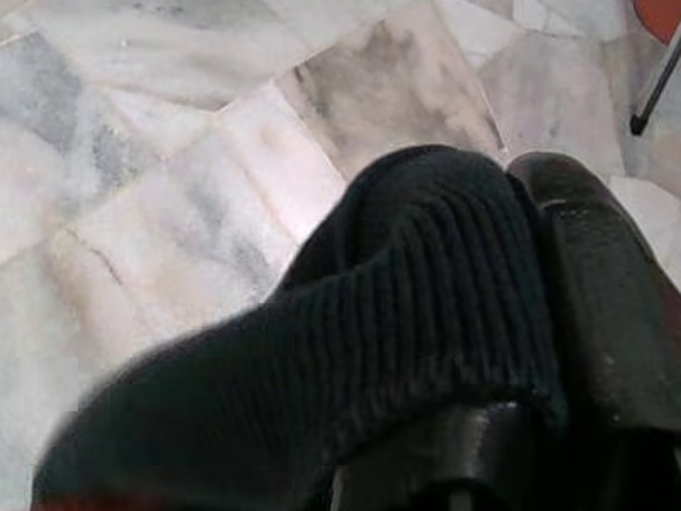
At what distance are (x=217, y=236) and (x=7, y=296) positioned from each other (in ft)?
0.79

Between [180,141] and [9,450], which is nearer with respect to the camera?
[9,450]

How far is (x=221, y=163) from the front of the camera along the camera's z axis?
36.11 inches

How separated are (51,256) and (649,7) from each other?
1.12 metres

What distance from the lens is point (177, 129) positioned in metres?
0.92

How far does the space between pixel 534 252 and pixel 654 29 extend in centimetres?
139.0

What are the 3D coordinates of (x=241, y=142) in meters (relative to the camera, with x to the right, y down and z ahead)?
(-0.133, -0.154, 0.936)

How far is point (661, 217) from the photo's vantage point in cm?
108.3

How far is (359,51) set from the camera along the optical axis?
1.05m

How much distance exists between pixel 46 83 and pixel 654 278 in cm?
95.3

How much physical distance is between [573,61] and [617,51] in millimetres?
116

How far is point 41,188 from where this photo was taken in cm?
85.0

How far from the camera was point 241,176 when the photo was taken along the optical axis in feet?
3.01

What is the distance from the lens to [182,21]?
39.01 inches

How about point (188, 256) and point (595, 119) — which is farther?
point (595, 119)

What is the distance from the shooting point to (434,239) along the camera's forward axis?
0.218ft

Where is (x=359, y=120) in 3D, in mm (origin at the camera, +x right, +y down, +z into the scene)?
(30, -199, 1000)

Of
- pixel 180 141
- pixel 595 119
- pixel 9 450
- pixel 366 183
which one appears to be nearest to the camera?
pixel 366 183

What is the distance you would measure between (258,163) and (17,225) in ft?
0.97

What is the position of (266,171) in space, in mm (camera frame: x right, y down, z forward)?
(-98, -114, 928)

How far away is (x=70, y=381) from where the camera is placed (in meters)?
0.79

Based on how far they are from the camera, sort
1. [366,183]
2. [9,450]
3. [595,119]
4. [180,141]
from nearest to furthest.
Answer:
[366,183] < [9,450] < [180,141] < [595,119]

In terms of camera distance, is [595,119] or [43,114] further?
[595,119]
